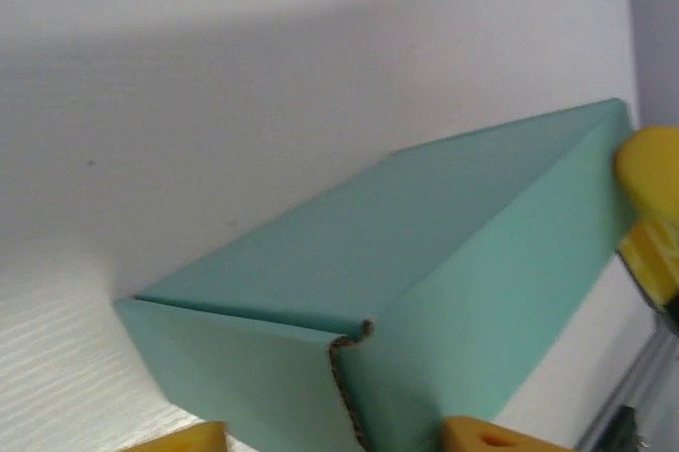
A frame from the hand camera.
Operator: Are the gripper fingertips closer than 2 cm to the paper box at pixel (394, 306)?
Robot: no
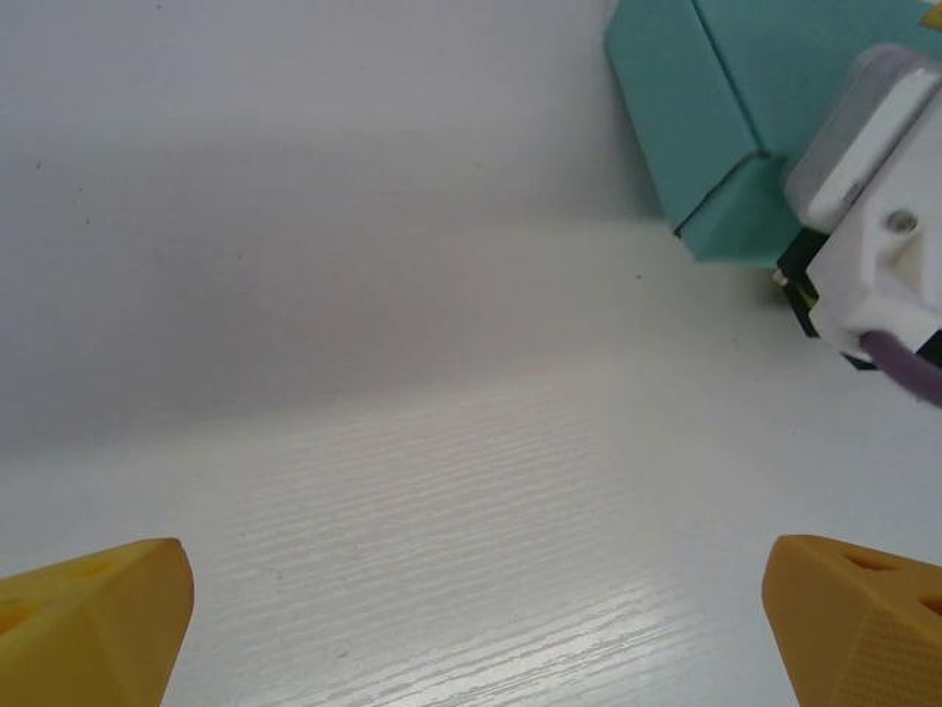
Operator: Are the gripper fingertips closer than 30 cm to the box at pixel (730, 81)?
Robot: yes
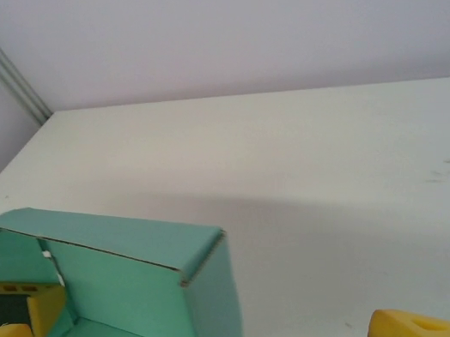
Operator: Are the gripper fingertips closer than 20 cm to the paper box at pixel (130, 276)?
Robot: yes
